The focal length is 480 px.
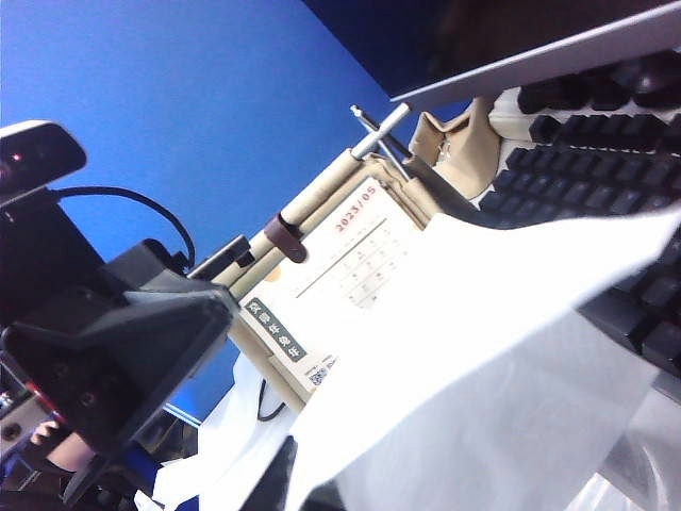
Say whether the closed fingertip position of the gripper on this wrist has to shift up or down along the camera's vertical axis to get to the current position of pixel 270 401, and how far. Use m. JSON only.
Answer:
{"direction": "down", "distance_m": 0.116}

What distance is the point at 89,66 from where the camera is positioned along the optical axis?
1.583ft

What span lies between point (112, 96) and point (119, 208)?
0.380 ft

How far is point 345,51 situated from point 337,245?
0.988 ft

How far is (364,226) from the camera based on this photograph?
324 mm

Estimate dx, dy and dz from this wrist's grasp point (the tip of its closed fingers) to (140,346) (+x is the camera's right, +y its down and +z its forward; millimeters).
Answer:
(-65, -4, 80)

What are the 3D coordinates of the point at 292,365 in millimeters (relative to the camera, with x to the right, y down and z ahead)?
(-43, 89, 385)

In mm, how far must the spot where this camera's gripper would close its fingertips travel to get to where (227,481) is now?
447

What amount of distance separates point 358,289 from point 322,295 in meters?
0.028

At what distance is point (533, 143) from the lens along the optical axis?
1.423ft

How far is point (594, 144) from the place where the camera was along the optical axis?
31.9 centimetres

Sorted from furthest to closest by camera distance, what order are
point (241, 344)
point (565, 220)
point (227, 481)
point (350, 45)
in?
1. point (227, 481)
2. point (241, 344)
3. point (350, 45)
4. point (565, 220)

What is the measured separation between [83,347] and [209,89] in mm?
408

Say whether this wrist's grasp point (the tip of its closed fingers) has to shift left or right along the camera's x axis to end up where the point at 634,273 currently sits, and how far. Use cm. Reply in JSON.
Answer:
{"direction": "right", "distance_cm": 14.8}

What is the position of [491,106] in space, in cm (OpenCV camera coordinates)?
(14.5, -14.8, 48.8)

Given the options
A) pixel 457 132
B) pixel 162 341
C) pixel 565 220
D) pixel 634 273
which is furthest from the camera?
pixel 457 132

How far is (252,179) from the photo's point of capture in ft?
1.831

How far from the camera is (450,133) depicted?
1.907ft

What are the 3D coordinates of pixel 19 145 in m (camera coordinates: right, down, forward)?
(-0.126, -0.042, 0.187)

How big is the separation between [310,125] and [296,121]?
0.65 inches

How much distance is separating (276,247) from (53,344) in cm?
19.2

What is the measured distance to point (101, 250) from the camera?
53.7 cm

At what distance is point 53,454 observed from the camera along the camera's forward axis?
0.180m

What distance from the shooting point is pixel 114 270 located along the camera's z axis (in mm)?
206

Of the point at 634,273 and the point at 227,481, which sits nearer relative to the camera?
the point at 634,273

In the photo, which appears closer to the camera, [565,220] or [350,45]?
[565,220]
